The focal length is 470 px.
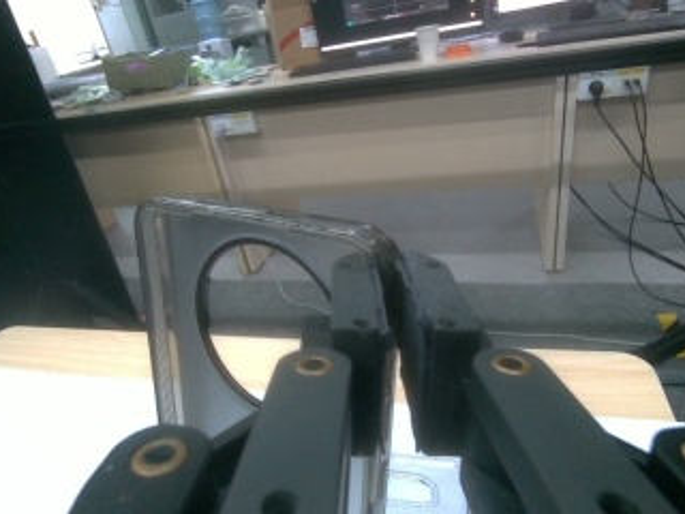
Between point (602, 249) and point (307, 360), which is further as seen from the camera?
point (602, 249)

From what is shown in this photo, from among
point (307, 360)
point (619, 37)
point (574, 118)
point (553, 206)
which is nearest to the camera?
point (307, 360)

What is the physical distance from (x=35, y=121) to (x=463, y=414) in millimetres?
1505

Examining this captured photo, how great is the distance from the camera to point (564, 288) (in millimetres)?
1561

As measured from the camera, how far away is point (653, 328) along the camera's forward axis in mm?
1330

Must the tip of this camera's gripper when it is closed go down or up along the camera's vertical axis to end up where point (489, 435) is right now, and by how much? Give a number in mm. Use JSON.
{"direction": "down", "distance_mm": 17}

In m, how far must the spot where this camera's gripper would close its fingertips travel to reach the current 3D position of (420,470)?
0.279

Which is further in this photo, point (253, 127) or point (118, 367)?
point (253, 127)

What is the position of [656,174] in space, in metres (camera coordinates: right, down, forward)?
(0.926, -0.243, 1.365)

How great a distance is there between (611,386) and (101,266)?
4.812 ft

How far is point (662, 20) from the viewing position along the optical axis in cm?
130.9

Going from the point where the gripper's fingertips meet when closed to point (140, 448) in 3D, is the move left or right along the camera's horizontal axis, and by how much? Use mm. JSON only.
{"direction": "left", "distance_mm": 34}

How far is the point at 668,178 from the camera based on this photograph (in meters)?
1.363

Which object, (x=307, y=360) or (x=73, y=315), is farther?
(x=73, y=315)

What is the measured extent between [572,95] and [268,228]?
1.422 metres

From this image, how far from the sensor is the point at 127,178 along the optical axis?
190.0 cm

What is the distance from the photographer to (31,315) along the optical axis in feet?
5.027

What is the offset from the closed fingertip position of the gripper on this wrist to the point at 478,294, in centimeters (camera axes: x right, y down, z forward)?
(46.2, 12.3, 150.0)

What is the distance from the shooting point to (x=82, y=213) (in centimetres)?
137.7

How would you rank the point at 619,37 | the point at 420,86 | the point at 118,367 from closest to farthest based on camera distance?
1. the point at 118,367
2. the point at 420,86
3. the point at 619,37

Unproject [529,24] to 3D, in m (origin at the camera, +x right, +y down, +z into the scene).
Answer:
(0.625, -0.775, 1.544)

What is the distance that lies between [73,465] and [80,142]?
179.7 cm

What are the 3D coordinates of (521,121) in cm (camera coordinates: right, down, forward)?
(53.9, -41.0, 139.9)

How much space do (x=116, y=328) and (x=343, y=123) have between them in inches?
40.21

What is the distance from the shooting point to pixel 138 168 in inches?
72.96

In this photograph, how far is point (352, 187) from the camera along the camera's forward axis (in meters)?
1.683

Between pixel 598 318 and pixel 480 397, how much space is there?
1552mm
